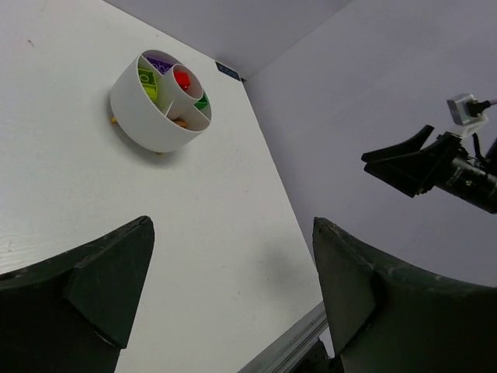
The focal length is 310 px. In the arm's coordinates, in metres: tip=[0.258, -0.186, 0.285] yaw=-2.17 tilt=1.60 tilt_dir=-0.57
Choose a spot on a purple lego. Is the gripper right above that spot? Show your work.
Purple lego: pixel (161, 67)
Going straight down, the gripper lands at: (16, 332)
Gap right in the image ≈ 0.001 m
Gap up in the image ≈ 0.386 m
Image right, in the arm's axes = (cos(yaw), sin(yaw)) = (cos(-2.17), sin(-2.17)) = (-0.564, -0.826)
Image up, in the arm's axes = (-sin(yaw), cos(yaw)) = (0.826, -0.564)
Move = gap right * image right + gap up * image up = 0.001 * (-0.564, -0.826) + 0.386 * (0.826, -0.564) = (0.318, -0.219) m
Target = tip + move = (0.258, -0.186) + (0.318, -0.219) = (0.576, -0.405) m
Length of the move = sqrt(0.318^2 + (-0.219)^2) = 0.386 m
Lined up (within 0.02 m)? 0.386 >= 0.02, so no
